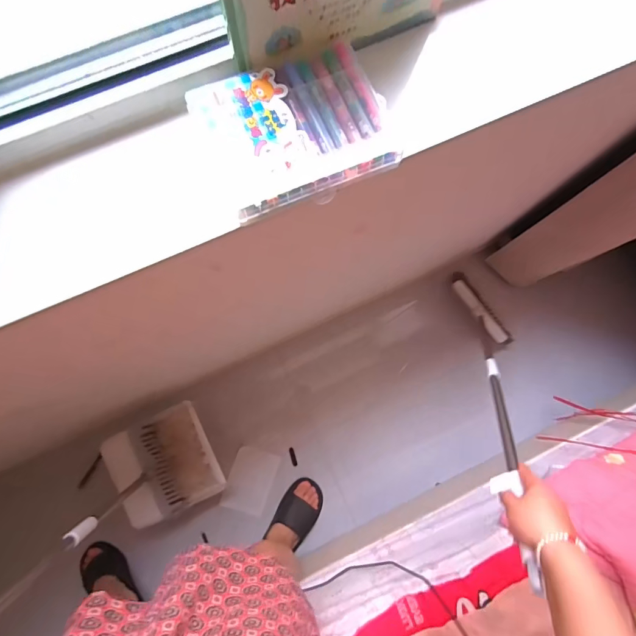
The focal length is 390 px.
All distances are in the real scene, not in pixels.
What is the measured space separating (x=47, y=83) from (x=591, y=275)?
156.2 cm

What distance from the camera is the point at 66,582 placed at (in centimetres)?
144.7

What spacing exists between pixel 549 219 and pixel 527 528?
88.5 cm

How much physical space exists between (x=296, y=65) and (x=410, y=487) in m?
1.24

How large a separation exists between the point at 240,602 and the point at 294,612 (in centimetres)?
8.4

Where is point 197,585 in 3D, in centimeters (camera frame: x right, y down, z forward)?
(-17.2, 37.9, 55.5)

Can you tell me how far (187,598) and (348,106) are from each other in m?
0.63

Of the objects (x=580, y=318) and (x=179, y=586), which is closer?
(x=179, y=586)

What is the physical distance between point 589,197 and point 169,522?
142.3cm

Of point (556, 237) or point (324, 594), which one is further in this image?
point (556, 237)

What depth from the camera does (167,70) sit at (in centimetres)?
35.1

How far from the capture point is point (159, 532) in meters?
1.17

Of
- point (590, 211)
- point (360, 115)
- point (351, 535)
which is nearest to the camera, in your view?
point (360, 115)

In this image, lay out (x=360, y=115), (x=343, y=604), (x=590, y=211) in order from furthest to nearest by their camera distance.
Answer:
(x=590, y=211)
(x=343, y=604)
(x=360, y=115)

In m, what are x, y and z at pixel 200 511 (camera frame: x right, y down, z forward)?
(-0.364, 0.597, 1.208)

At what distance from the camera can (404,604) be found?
74.3cm

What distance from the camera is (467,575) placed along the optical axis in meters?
0.74

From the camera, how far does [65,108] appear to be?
1.118 feet

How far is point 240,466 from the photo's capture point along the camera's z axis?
1248mm

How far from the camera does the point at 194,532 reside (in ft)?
3.92

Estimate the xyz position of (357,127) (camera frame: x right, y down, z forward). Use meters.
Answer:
(0.036, -0.175, 0.358)

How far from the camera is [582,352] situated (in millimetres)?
1435

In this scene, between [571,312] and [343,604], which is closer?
[343,604]
